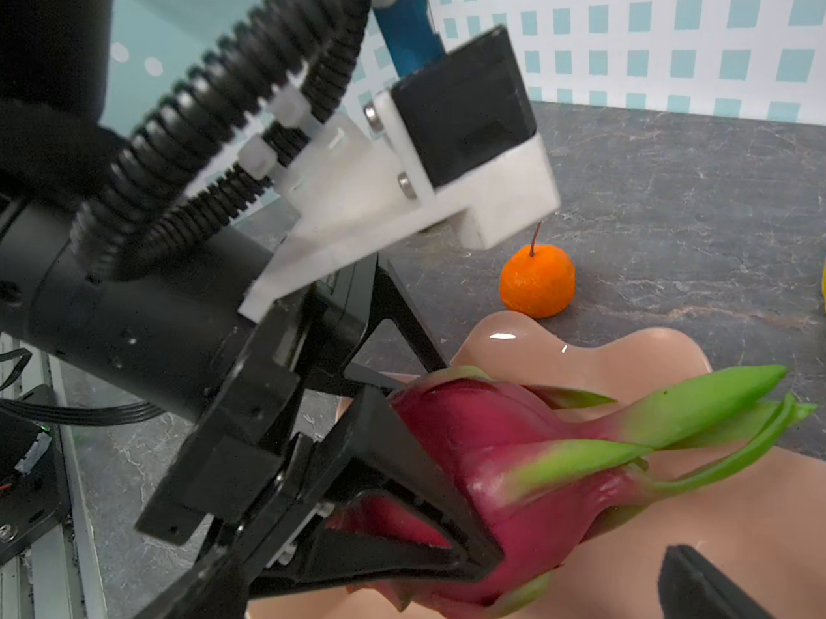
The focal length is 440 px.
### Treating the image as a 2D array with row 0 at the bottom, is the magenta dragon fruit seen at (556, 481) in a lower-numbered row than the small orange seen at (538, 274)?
Yes

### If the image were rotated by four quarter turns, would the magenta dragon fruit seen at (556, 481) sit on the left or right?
Right

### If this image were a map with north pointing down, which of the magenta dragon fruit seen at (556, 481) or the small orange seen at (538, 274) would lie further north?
The magenta dragon fruit

